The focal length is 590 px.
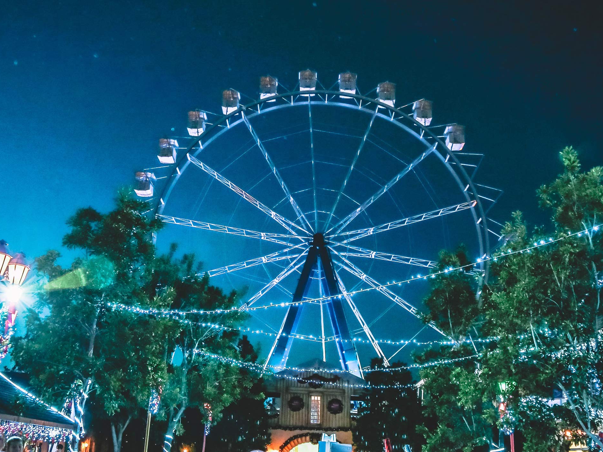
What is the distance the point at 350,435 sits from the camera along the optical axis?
35.0 meters

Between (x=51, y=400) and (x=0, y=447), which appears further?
(x=51, y=400)

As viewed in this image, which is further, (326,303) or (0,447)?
(326,303)

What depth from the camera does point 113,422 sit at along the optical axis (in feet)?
70.5

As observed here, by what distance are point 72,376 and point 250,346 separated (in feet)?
59.8

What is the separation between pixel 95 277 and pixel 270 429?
22103mm

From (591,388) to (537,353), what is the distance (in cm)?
122

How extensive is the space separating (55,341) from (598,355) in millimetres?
12513

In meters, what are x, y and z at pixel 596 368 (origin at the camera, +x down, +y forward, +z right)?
(2.90, 11.91, 5.98)

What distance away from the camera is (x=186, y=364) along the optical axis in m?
23.5

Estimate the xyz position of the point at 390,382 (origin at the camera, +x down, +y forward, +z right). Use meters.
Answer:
(8.60, 32.58, 4.90)

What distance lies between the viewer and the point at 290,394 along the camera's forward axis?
3511 cm

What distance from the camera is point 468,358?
20355 millimetres

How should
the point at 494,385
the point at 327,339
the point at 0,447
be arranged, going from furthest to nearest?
the point at 327,339, the point at 494,385, the point at 0,447

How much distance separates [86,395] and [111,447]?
39.9 feet

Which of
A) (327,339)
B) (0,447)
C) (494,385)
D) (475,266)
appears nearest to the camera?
(0,447)

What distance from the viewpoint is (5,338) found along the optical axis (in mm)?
9688

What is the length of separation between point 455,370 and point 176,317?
9.67m

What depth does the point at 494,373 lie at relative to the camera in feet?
43.0

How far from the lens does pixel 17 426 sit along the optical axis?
1333cm

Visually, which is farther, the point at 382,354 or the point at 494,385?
the point at 382,354

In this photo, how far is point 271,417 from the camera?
3272 centimetres

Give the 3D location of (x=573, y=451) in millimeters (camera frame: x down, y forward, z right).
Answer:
(7849, 20415, 9443)
